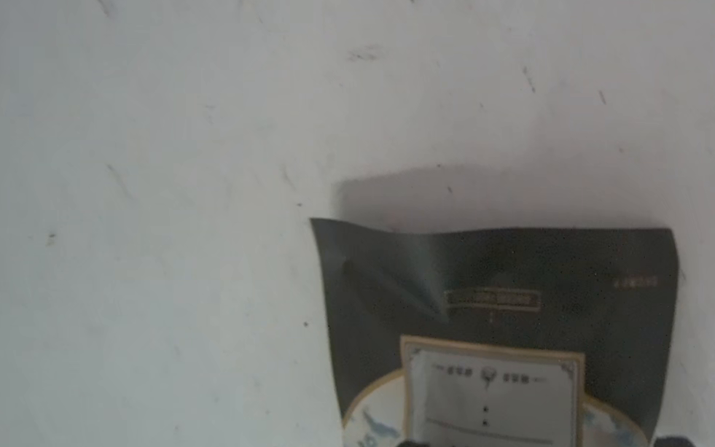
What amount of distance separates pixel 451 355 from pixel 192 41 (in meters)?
0.09

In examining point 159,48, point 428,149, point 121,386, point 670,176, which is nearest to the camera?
point 670,176

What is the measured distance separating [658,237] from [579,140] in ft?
0.08

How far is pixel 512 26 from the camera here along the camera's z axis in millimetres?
90

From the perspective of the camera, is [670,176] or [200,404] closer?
[670,176]

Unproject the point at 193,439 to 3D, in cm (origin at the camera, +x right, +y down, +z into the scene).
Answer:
(-3.7, 4.8, 14.2)

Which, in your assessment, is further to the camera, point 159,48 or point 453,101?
point 159,48

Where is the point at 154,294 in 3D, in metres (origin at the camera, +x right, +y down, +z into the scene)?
(-0.045, 0.015, 0.139)

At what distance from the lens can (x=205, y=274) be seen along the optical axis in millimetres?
132

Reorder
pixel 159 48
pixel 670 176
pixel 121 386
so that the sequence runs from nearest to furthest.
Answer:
pixel 670 176, pixel 159 48, pixel 121 386

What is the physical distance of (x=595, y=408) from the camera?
0.262 ft

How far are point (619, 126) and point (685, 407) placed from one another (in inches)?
2.15

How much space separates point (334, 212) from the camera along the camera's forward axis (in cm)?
11.4

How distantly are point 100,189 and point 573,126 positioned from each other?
113 millimetres

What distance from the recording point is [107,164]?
138 millimetres

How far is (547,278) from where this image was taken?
0.08 m

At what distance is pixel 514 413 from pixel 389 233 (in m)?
0.04

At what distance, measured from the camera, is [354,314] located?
103 mm

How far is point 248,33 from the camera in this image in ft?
0.38

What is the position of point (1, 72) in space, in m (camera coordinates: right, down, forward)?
(-0.081, -0.035, 0.145)

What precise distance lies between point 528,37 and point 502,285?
0.05m

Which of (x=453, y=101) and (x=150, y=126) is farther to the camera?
(x=150, y=126)

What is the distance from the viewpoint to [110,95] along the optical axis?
0.13m
